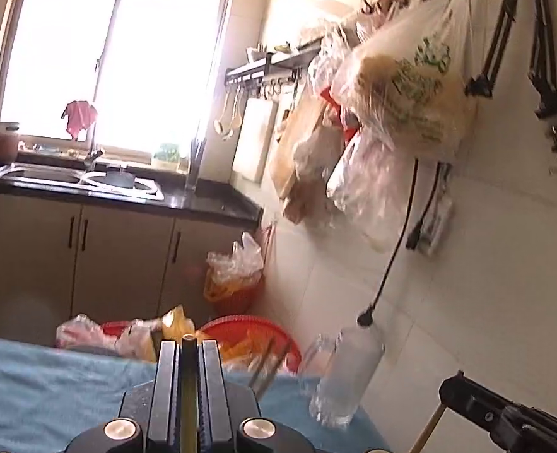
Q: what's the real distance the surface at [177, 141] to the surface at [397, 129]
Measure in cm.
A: Around 156 cm
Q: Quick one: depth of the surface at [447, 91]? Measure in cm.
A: Around 61 cm
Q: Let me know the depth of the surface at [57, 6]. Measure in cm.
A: Around 160 cm
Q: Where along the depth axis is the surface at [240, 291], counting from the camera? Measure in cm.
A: Around 140 cm
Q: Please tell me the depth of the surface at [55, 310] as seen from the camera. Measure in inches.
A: Around 55 in
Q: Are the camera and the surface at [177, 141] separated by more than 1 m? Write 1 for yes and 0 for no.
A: 1
